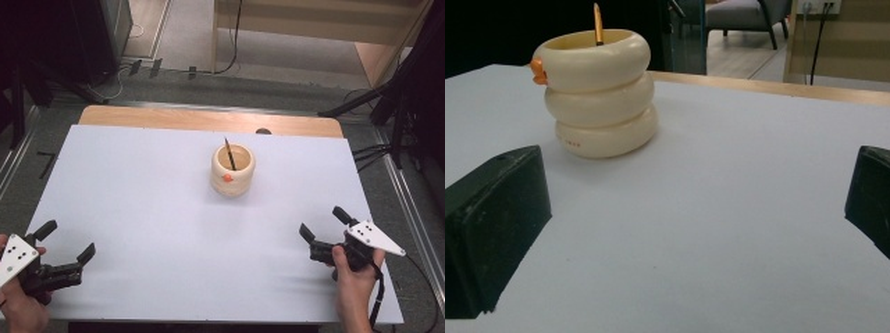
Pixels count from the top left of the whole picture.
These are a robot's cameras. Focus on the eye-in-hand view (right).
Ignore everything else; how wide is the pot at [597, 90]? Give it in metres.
around 0.095 m
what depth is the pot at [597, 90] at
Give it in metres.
around 0.246 m
